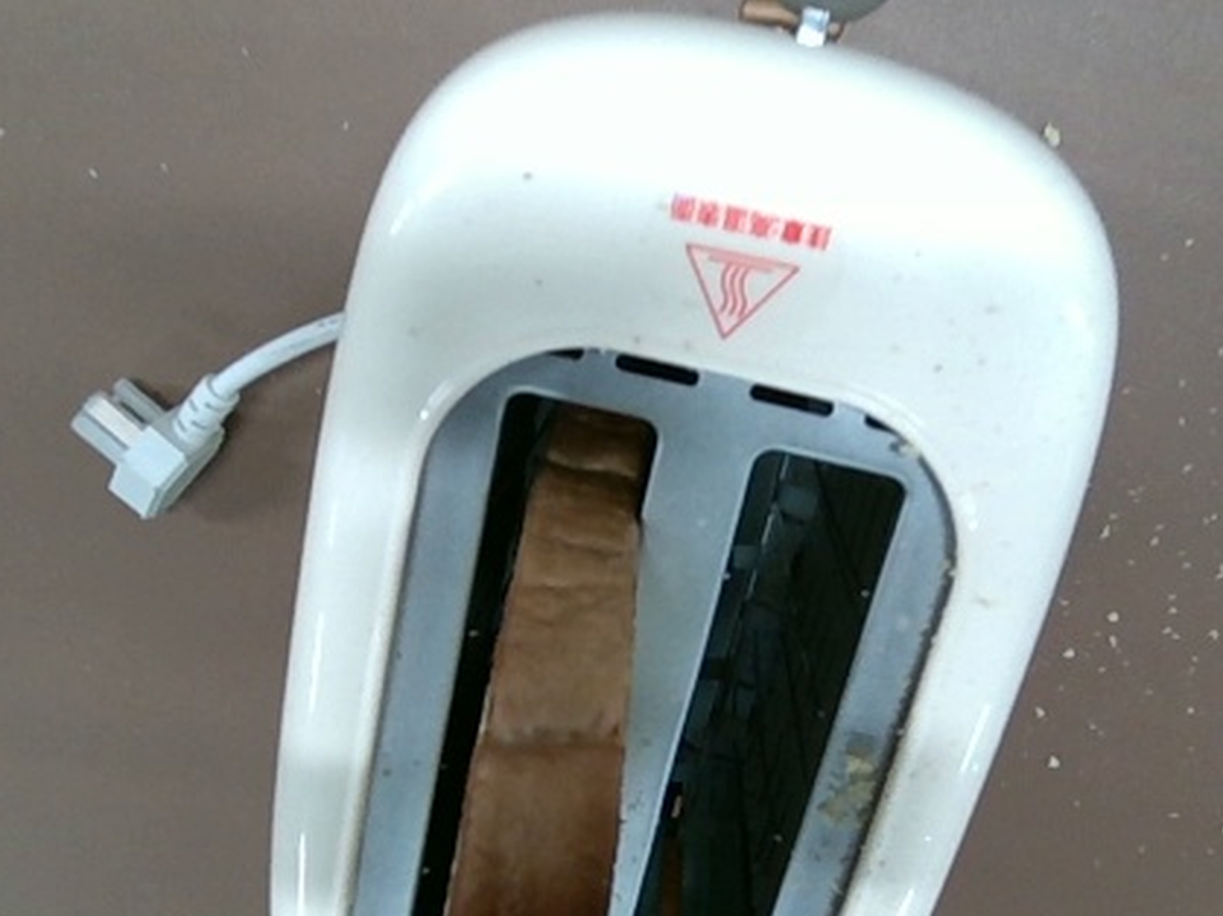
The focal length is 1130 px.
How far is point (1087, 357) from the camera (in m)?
0.176
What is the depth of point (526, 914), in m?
0.130
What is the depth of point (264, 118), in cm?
32.3
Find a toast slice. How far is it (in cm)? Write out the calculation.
Location: (544, 774)
Opposite edges: (463, 809), (616, 833)
Size in pixels = √((616 - 463)² + (833 - 809)²) = 155 px
Actual size ≈ 1.9 cm
Depth = focal length · actual size / size in pixels = 1130 · 1.9 / 155 = 13.9 cm
